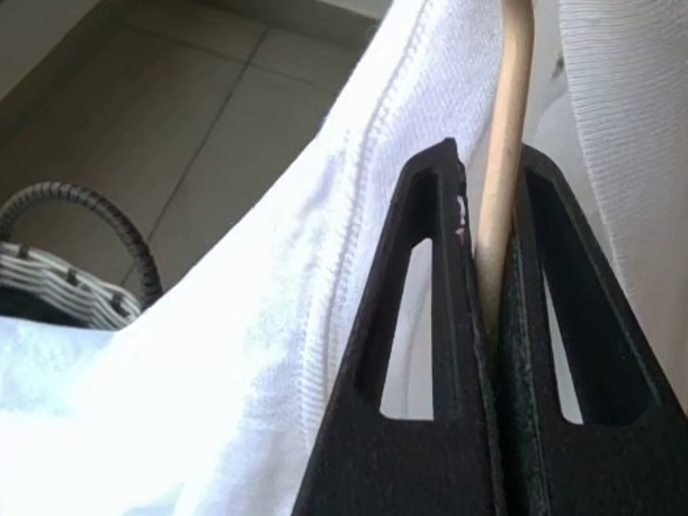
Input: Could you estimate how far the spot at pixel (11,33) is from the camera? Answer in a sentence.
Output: Measured from the camera, the spot at pixel (11,33) is 110.3 cm away.
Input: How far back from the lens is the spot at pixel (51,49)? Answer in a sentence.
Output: The spot at pixel (51,49) lies at roughly 123.7 cm from the camera.
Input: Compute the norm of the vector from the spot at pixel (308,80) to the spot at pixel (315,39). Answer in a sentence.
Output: The vector from the spot at pixel (308,80) to the spot at pixel (315,39) has a length of 11.8 cm.
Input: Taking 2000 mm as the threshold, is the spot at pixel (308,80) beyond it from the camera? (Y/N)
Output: N.
